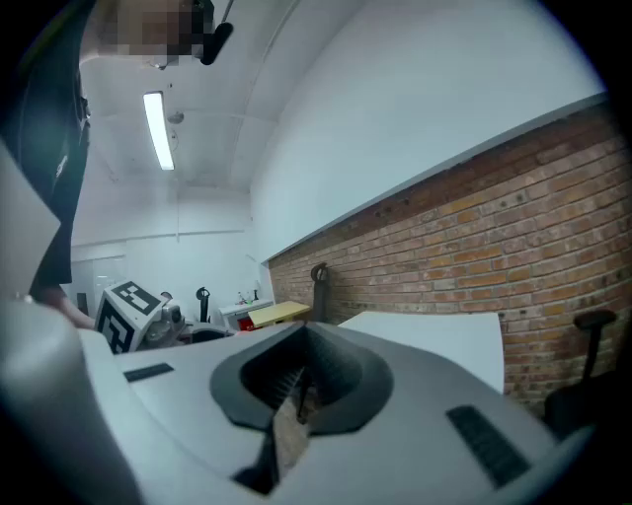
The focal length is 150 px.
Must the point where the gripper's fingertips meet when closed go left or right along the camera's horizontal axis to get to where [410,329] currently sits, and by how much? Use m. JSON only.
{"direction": "right", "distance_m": 0.434}

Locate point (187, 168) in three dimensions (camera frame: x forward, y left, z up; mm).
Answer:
(1739, 2034, 1292)

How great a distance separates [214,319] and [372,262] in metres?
2.23

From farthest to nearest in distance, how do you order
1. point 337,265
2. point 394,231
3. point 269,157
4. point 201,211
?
1. point 201,211
2. point 269,157
3. point 337,265
4. point 394,231

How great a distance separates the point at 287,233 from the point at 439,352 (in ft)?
4.72

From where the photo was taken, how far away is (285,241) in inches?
60.90

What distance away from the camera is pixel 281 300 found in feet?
6.92

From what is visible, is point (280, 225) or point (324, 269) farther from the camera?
point (280, 225)

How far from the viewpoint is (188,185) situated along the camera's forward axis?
200.4 cm

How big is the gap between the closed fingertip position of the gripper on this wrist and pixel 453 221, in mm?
780

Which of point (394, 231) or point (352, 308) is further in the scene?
point (352, 308)

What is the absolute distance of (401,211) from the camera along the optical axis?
0.73m

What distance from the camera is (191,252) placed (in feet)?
6.06

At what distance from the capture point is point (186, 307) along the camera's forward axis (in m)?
1.62

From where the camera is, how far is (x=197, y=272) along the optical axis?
1.84m

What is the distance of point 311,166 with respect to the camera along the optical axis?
1.09 meters

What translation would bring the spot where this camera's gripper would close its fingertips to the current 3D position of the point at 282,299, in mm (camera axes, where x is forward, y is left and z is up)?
(1964, 474, -664)

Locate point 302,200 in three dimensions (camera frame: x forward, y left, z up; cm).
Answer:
(123.3, 11.5, 42.0)

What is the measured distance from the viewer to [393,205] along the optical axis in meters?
0.77

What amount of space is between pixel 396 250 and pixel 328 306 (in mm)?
779

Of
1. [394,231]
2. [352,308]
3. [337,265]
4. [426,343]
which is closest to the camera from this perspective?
[426,343]

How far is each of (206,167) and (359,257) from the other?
2.66 m

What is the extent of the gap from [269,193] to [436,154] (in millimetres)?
1814

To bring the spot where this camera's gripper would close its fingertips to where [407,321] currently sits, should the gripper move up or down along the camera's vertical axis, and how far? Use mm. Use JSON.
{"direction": "down", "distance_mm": 313}

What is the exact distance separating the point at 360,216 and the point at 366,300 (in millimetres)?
566

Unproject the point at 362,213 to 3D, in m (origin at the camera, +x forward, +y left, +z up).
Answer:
(0.940, -0.306, 0.239)

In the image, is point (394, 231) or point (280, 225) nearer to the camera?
point (394, 231)
